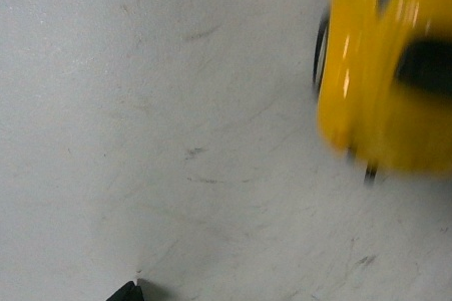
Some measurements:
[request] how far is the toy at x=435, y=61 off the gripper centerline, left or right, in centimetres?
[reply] 2 centimetres to the right.
